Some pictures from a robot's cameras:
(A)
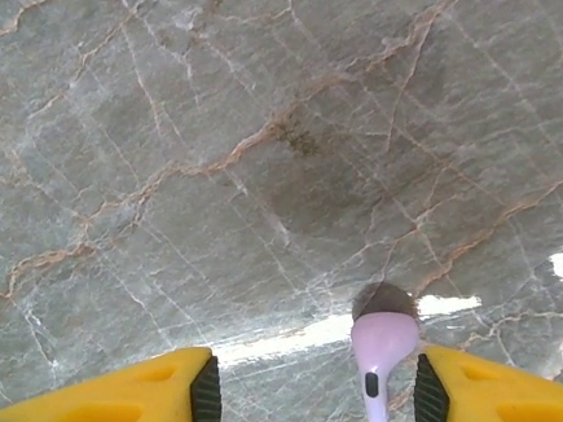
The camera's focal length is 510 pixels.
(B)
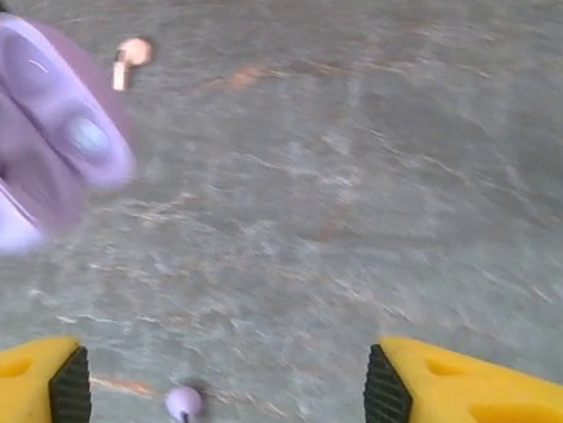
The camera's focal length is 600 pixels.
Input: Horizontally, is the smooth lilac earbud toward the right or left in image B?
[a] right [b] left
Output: b
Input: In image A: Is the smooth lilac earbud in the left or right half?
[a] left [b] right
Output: b
